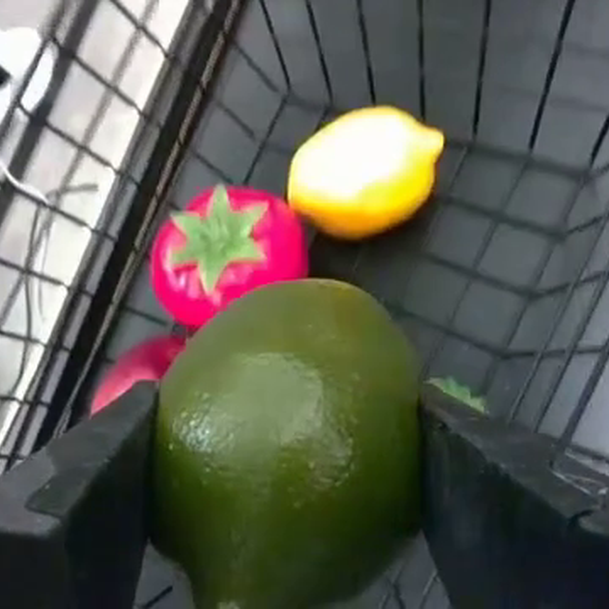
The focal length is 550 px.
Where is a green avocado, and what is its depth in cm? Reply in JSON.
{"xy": [288, 454], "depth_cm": 7.9}
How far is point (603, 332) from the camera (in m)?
0.223
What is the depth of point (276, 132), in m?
0.299
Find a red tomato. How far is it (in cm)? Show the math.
Location: (229, 247)
Endpoints: (153, 281), (294, 215)
Apparent size = sqrt((294 - 153)^2 + (281 - 215)^2) = 156 px
True size ≈ 6.7 cm
Distance from the camera = focal length * true size / apparent size = 550 * 6.7 / 156 = 23.6 cm
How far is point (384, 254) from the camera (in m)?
0.264
